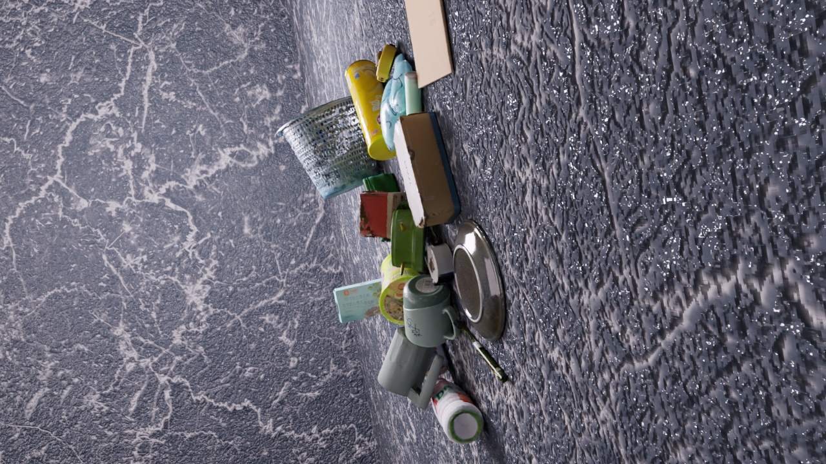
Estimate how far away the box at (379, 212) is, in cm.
113.8
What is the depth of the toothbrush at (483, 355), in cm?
89.9
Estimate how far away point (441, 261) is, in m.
0.969
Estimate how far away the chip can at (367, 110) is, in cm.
117.3
